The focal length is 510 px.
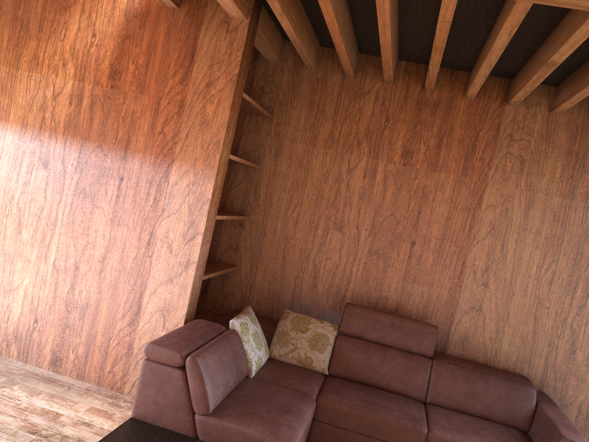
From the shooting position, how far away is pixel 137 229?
302 cm

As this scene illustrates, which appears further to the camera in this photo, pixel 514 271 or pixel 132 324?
pixel 514 271

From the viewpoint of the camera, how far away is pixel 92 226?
10.1 feet

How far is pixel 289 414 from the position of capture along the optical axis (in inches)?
100

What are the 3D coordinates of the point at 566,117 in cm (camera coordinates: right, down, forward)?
(174, -70, 336)

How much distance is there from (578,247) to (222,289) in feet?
8.15

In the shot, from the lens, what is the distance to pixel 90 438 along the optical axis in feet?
8.22

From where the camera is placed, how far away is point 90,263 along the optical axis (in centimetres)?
308

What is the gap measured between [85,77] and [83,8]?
0.41 m

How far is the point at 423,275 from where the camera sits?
354cm

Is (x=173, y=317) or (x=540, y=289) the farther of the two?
(x=540, y=289)

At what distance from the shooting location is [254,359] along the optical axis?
2.99 metres

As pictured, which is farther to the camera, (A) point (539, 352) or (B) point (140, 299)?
(A) point (539, 352)

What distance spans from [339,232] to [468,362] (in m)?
1.23

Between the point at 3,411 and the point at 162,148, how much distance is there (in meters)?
1.60

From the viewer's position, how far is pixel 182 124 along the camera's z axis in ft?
9.73

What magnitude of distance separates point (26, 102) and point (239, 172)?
4.72 feet

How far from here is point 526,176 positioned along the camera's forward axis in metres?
3.41

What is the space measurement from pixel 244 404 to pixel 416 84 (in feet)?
7.80

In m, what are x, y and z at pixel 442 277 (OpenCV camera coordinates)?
(0.96, 0.37, 3.52)

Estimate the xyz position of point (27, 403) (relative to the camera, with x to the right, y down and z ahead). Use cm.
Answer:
(-146, 95, 270)
